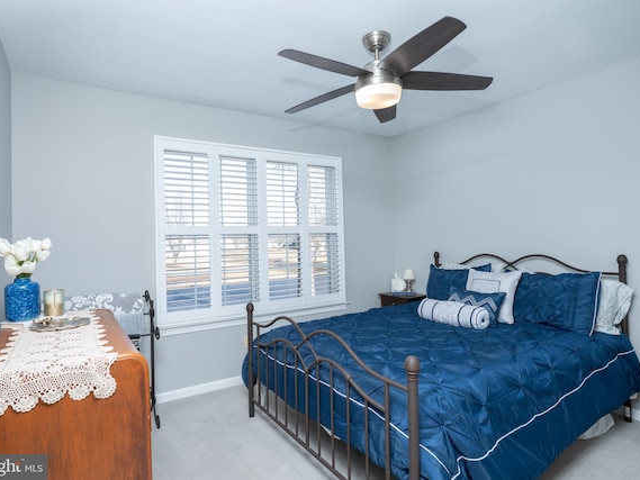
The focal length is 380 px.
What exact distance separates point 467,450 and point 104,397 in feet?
4.44

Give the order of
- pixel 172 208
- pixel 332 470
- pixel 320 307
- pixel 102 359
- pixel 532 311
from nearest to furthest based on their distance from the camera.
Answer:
pixel 102 359 < pixel 332 470 < pixel 532 311 < pixel 172 208 < pixel 320 307

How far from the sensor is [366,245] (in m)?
4.59

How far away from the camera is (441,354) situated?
2186 millimetres

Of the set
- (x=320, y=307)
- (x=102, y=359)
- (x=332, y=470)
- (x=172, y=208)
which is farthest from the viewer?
(x=320, y=307)

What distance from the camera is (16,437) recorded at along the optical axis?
3.53ft

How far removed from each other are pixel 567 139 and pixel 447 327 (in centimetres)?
188

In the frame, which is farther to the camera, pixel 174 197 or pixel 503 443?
pixel 174 197

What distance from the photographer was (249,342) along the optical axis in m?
2.97

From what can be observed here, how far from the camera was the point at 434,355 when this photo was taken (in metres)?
2.17

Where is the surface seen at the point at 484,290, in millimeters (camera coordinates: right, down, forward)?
(1349, 415, 3111)

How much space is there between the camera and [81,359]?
1.20 meters

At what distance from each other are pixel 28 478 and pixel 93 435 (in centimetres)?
17

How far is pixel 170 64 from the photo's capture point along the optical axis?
279 cm

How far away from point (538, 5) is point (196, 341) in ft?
11.6

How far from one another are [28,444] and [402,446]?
1.30 m

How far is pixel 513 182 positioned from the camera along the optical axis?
11.6 ft

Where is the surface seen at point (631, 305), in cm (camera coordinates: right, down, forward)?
(232, 48, 279)

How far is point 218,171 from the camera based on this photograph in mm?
3654

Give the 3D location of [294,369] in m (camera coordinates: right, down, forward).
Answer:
(-0.17, 0.83, 2.48)

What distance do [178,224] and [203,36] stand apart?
1643 mm

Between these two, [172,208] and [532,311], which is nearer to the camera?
[532,311]

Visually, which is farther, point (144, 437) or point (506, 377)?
point (506, 377)
